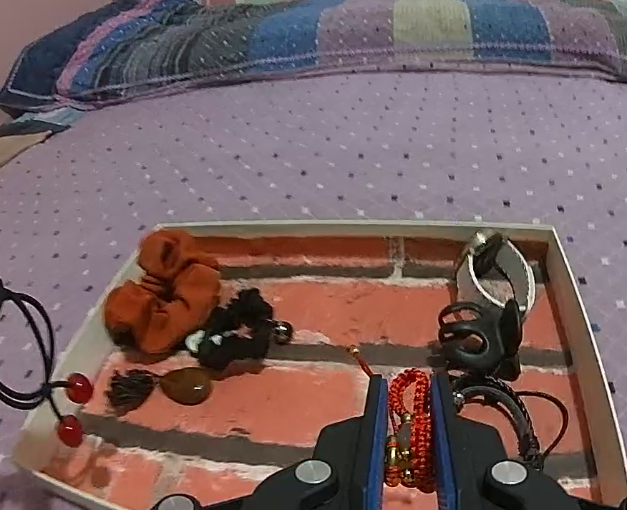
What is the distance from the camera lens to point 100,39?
1.182m

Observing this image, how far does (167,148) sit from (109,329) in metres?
0.423

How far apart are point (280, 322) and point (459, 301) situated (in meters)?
0.118

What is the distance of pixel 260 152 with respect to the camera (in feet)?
1.845

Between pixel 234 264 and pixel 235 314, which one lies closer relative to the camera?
pixel 235 314

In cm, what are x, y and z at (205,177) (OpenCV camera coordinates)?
(-13.6, -9.4, 53.1)

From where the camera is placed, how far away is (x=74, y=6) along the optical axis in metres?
1.387

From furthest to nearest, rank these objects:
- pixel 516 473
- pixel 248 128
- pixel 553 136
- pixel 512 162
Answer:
pixel 248 128 → pixel 553 136 → pixel 512 162 → pixel 516 473

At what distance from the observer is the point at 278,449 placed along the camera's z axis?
0.228 meters

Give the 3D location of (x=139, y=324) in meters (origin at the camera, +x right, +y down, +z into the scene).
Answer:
(-0.116, 0.044, 0.275)

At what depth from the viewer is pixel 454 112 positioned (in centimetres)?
61.1

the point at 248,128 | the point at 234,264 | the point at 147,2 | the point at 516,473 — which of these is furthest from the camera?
the point at 147,2

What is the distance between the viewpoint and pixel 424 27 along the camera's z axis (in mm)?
824

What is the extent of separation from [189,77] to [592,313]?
99.9 cm

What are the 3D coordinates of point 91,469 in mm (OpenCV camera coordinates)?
(-146, 128, 230)

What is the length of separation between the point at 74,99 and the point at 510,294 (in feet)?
4.245

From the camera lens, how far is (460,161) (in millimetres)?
469

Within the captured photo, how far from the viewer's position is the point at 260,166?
52.9cm

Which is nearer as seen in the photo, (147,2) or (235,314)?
(235,314)

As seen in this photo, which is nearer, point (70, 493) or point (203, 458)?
point (70, 493)

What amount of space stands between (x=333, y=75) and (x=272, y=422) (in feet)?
2.594

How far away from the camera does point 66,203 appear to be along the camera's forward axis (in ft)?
1.896

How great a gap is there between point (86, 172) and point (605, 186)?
735mm
